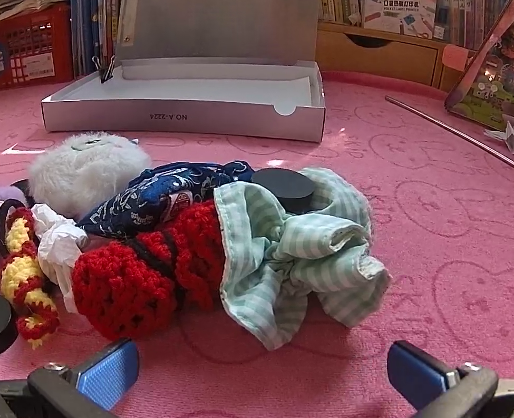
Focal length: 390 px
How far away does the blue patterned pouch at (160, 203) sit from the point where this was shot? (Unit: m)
0.174
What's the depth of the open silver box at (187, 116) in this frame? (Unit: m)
0.364
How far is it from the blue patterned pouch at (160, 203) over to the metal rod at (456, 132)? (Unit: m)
0.392
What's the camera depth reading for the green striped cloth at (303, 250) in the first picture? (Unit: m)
0.153
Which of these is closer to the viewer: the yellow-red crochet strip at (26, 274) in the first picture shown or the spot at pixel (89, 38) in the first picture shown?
yellow-red crochet strip at (26, 274) in the first picture shown
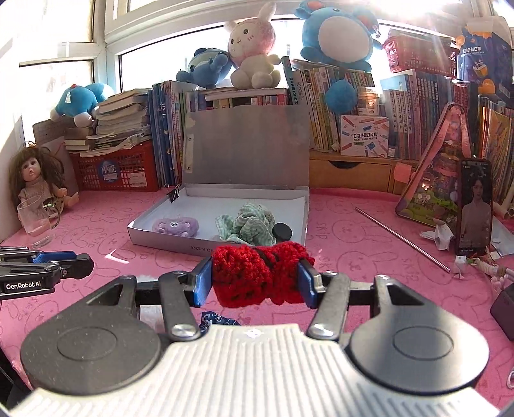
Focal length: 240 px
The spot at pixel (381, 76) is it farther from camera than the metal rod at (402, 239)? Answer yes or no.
Yes.
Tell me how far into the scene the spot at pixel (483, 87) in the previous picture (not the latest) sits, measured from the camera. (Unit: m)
0.456
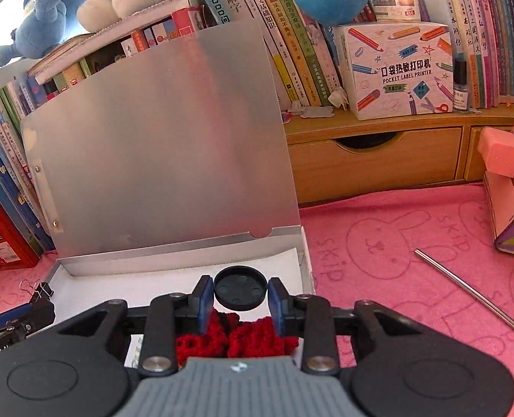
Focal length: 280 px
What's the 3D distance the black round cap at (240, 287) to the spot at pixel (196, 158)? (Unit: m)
0.159
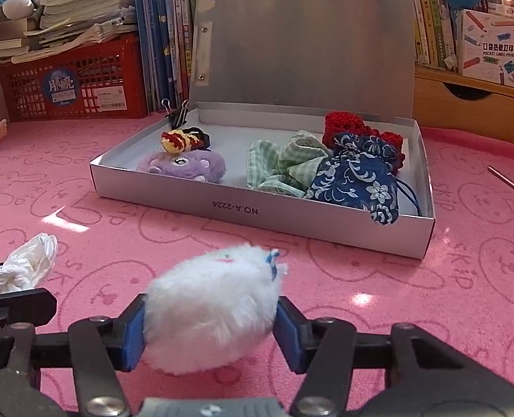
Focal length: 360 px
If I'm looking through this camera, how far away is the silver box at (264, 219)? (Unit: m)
0.269
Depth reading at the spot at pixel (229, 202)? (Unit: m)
0.272
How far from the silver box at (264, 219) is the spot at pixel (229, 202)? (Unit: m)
0.030
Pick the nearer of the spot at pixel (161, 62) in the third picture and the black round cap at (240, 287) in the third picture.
black round cap at (240, 287) in the third picture
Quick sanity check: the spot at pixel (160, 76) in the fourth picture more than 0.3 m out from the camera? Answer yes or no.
Yes.
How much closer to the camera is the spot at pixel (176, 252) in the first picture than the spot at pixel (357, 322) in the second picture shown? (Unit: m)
0.065
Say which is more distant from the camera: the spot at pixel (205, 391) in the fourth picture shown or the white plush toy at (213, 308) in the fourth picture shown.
spot at pixel (205, 391) in the fourth picture shown
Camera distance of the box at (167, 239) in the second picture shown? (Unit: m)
0.357
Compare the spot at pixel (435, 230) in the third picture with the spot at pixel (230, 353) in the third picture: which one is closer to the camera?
spot at pixel (230, 353) in the third picture
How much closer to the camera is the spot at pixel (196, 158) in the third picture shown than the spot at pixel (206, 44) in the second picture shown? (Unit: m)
0.420
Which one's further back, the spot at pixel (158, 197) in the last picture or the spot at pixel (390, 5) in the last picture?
spot at pixel (390, 5) in the last picture
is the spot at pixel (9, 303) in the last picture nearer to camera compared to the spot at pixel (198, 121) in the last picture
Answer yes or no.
Yes.
